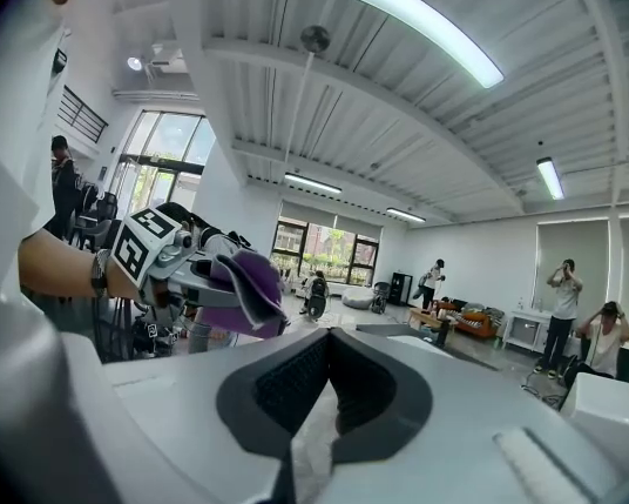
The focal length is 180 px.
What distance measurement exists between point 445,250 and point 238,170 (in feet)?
19.184

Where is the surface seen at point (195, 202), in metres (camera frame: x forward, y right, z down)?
(4.372, -3.313, -1.307)

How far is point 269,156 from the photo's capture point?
2911mm

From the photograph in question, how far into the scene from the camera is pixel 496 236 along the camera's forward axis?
9.576ft

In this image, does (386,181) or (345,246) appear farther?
(345,246)

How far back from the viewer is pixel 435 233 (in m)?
4.670

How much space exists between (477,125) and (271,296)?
2560 mm

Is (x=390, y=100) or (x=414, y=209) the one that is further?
(x=414, y=209)

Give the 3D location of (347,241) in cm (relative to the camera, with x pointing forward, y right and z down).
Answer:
(560.2, 106.6, -33.7)

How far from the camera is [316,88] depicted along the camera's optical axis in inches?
59.50

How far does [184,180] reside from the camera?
4487 mm

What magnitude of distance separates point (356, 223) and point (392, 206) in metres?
1.354

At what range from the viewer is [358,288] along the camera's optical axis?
5135 mm

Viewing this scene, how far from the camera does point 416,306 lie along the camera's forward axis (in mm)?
5099

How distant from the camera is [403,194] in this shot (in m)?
3.576

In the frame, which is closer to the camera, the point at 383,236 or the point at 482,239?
the point at 482,239

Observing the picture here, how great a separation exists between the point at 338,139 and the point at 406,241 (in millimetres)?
4694

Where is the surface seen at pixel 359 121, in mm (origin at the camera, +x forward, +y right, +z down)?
(1883, 550, -1657)

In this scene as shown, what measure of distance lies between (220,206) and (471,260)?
6783mm

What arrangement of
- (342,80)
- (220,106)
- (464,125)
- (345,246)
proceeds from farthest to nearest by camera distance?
(345,246)
(220,106)
(464,125)
(342,80)

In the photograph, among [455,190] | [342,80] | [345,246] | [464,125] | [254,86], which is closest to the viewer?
[342,80]

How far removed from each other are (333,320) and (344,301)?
1.469 meters

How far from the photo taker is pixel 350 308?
14.599 ft
